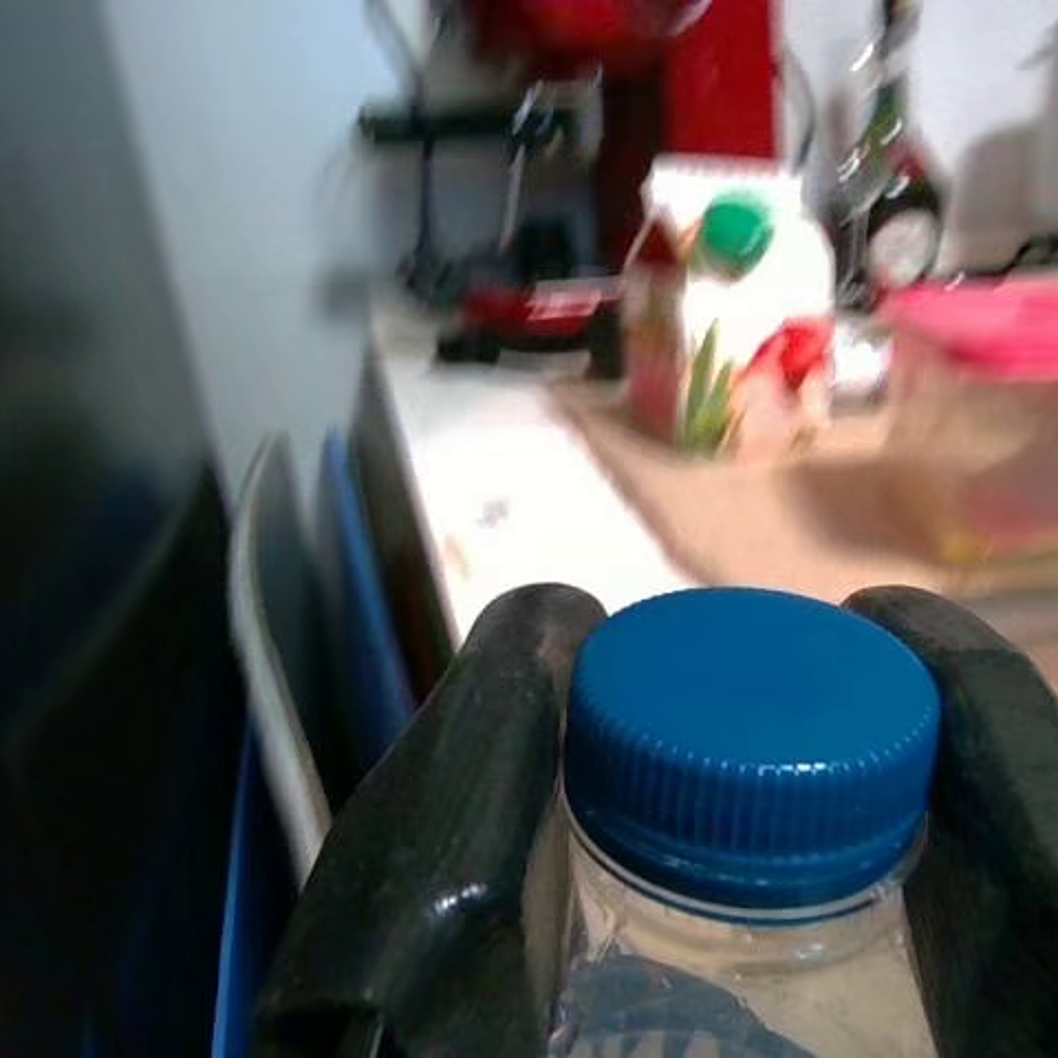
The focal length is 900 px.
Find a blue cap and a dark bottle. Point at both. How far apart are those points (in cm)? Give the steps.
Blue cap: pixel (752, 737), depth ≈ 6.5 cm
Dark bottle: pixel (889, 203), depth ≈ 72.6 cm
Gap across the image ≈ 34.3 cm
Depth gap = 72.6 - 6.5 = 66.1 cm
Straight-line distance = √(gap across the image² + depth gap²) = √(34.3² + 66.1²) = 74.5 cm
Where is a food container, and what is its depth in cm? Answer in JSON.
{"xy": [1034, 391], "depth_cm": 23.2}
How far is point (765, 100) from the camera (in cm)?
56.9
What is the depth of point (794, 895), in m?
0.065
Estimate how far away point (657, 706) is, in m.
0.069
